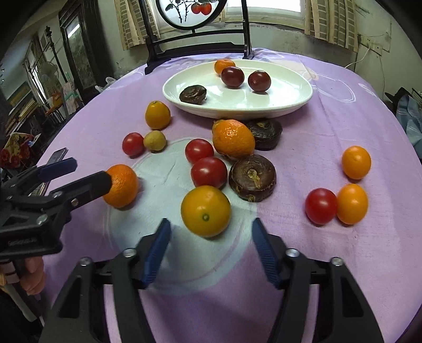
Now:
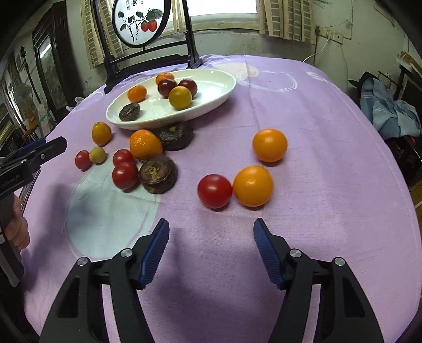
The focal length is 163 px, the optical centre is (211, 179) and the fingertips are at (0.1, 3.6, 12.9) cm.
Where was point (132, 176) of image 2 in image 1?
[221, 177]
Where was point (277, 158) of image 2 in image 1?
[362, 176]
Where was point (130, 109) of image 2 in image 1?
[197, 92]
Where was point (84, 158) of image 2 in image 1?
[135, 143]
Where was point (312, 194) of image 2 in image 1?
[384, 215]
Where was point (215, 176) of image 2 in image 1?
[324, 190]
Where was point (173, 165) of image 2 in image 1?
[274, 170]
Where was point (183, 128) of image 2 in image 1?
[274, 126]
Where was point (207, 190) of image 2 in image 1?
[318, 205]
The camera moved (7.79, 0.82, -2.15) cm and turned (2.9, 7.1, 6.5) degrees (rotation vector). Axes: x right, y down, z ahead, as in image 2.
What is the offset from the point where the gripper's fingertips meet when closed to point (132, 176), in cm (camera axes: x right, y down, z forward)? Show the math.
Same point in image 1: (221, 177)
Lens distortion: too large to triangulate
Depth: about 16.1 cm
Right of the camera: about -8.6 cm
Down from the camera: about -0.3 cm
Offset = (right, down, depth) - fingertips = (-8.6, -0.3, 16.1) - (0.1, 3.6, 12.9) = (-8.7, -3.9, 3.2) cm
If I closed now, would that point be between the fingertips? no
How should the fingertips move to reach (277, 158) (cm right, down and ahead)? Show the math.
Same point in image 1: (362, 176)
Lens distortion: too large to triangulate
Depth: about 16.0 cm
Right of the camera: about 6.8 cm
Down from the camera: about -2.2 cm
Offset = (right, down, depth) - fingertips = (6.8, -2.2, 16.0) - (0.1, 3.6, 12.9) = (6.7, -5.8, 3.1) cm
If I closed now, would that point be between the fingertips? no
